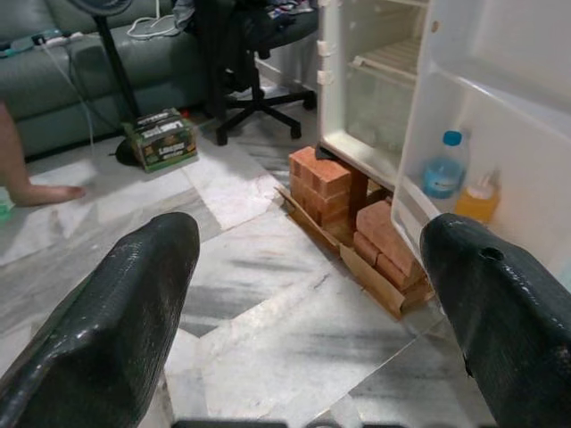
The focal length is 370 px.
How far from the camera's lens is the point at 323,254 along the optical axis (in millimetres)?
1069

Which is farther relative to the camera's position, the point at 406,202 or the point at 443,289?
the point at 406,202

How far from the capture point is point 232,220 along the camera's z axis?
3.966 feet

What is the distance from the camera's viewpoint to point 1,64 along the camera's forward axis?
4.408ft

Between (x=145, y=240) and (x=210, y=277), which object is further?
(x=210, y=277)

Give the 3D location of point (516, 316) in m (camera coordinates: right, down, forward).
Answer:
(0.041, 0.019, 0.065)

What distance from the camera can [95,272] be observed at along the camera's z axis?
0.067 metres

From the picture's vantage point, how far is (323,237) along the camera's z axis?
1.083 m

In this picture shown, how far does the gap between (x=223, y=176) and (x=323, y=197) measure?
0.499 meters

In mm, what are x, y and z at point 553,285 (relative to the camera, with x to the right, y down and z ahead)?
(46, 13, 62)

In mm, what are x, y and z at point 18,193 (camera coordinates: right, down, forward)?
(-961, -70, 1280)

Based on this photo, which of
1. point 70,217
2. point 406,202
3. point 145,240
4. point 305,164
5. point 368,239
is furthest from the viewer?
point 70,217

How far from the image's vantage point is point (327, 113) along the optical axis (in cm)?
106.2

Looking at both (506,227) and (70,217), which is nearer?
(506,227)

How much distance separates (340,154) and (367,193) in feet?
0.536

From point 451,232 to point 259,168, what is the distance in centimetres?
136.3

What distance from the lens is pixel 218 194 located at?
51.92 inches

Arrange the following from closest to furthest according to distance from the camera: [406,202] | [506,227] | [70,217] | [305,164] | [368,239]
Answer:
[506,227] → [406,202] → [368,239] → [305,164] → [70,217]

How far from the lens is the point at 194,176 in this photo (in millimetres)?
1416

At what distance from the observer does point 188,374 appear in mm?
830

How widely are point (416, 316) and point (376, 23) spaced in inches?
30.50

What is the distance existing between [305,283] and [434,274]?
36.35 inches

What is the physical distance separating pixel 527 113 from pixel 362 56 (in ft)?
2.071
